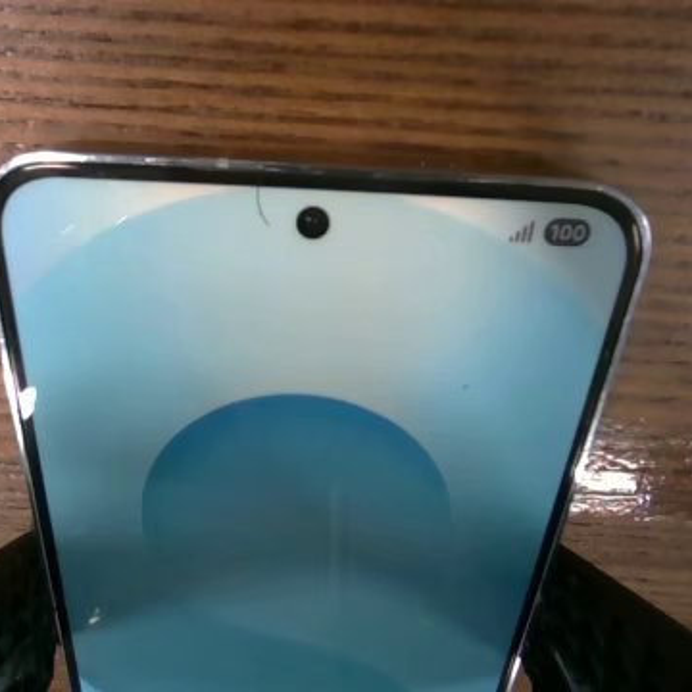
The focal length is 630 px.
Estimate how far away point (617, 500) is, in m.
0.092
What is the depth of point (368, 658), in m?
0.092
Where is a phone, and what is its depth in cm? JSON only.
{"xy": [310, 343], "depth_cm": 7.0}
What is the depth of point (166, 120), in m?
0.068
